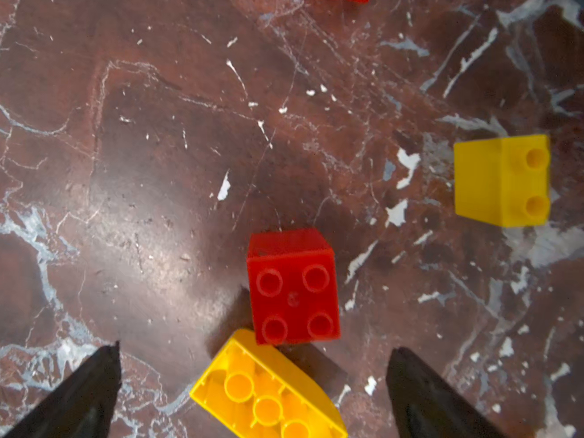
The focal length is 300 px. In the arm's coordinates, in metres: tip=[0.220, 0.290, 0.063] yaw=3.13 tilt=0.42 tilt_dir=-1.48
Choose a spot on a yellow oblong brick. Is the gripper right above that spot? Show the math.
Yellow oblong brick: at (267, 401)
Spot straight below the gripper: (253, 334)
Gap right in the picture ≈ 0.005 m
Gap up in the picture ≈ -0.038 m
Picture right, in the arm's axes = (cos(yaw), sin(yaw)) = (cos(3.13), sin(3.13)) = (-1.000, 0.012)
Picture up, in the arm's axes = (-sin(yaw), cos(yaw)) = (-0.012, -1.000)
Move = gap right · picture right + gap up · picture up = 0.005 · (-1.000, 0.012) + (-0.038) · (-0.012, -1.000) = (-0.005, 0.038) m
Goal = tip + move = (0.220, 0.290) + (-0.005, 0.038) = (0.215, 0.328) m
Length of the move = √((-0.005)² + 0.038²) = 0.038 m
Lined up (within 0.02 m)? 0.038 ≥ 0.02, so no
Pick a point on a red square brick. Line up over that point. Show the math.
Red square brick: at (290, 290)
Spot straight below the gripper: (253, 334)
Gap right in the picture ≈ 0.013 m
Gap up in the picture ≈ 0.015 m
Picture right, in the arm's axes = (cos(yaw), sin(yaw)) = (cos(3.13), sin(3.13)) = (-1.000, 0.012)
Picture up, in the arm's axes = (-sin(yaw), cos(yaw)) = (-0.012, -1.000)
Move = gap right · picture right + gap up · picture up = 0.013 · (-1.000, 0.012) + 0.015 · (-0.012, -1.000) = (-0.013, -0.015) m
Goal = tip + move = (0.220, 0.290) + (-0.013, -0.015) = (0.207, 0.275) m
Length of the move = √((-0.013)² + (-0.015)²) = 0.01985 m
Already lined up (within 0.02 m)? 0.01985 < 0.02, so yes
